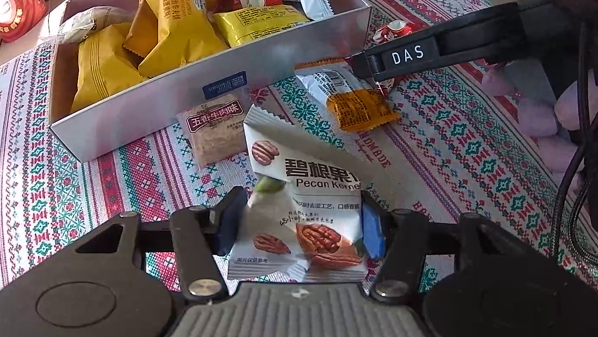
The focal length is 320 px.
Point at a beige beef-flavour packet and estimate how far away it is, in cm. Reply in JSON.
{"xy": [216, 129], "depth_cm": 18.9}
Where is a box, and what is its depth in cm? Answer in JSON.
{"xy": [208, 90], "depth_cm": 21.1}
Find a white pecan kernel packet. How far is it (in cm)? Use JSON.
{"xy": [305, 205], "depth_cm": 13.1}
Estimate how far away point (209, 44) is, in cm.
22.2
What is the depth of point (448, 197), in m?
0.185
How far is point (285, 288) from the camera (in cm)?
6.3
